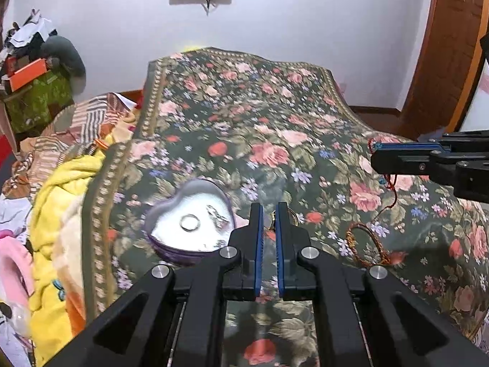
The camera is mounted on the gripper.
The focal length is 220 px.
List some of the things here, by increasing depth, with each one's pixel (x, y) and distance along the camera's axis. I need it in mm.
silver ring: [190, 223], 212 mm
silver earring: [220, 222], 216 mm

